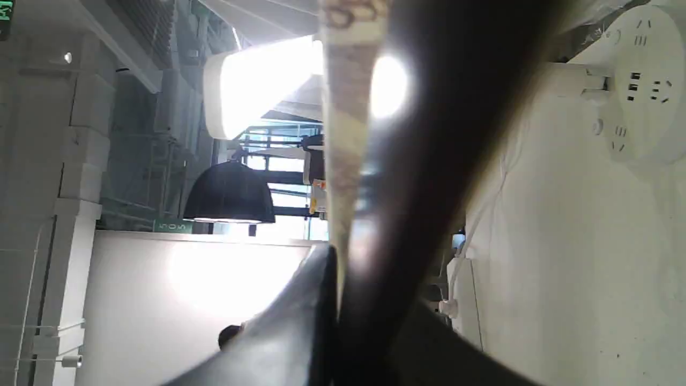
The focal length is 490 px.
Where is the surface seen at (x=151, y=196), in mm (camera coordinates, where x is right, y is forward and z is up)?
(-2182, 5467, -321)

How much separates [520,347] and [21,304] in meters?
4.298

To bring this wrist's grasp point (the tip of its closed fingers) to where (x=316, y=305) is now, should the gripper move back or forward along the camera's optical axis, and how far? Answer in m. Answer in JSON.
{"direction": "back", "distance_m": 0.034}

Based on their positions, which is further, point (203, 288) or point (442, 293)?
point (203, 288)

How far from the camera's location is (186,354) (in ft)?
13.290

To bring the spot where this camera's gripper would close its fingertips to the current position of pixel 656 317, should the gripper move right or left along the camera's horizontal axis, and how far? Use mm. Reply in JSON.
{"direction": "right", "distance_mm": 275}

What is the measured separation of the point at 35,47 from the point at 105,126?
82.4cm

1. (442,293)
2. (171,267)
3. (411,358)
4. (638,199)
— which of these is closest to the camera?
(411,358)

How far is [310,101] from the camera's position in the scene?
3.167 metres

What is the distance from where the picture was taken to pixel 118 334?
13.403 feet

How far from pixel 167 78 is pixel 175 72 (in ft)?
0.720

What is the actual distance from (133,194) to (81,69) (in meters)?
1.485

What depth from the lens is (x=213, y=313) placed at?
4289mm

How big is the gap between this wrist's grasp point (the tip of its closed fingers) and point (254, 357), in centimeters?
5.4

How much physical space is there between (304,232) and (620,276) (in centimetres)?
477.2

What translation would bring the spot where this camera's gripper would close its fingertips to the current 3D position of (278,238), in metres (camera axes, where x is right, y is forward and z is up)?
(-0.717, 4.890, -0.694)

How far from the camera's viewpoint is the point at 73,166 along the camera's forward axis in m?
4.056

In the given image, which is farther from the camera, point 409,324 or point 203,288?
point 203,288

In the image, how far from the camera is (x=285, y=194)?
5177 millimetres

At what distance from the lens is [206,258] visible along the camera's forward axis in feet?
15.236

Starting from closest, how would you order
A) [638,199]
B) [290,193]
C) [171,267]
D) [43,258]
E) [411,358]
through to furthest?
[411,358]
[638,199]
[43,258]
[171,267]
[290,193]

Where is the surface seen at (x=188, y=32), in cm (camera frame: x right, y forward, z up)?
(-194.5, 598.4, 163.5)

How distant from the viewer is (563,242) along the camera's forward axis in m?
0.609

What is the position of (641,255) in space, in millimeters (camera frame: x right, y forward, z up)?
(278, 467, -84)

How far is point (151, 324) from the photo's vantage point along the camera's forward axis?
13.639 feet

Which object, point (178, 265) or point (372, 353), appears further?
point (178, 265)

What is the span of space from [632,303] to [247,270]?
14.466 ft
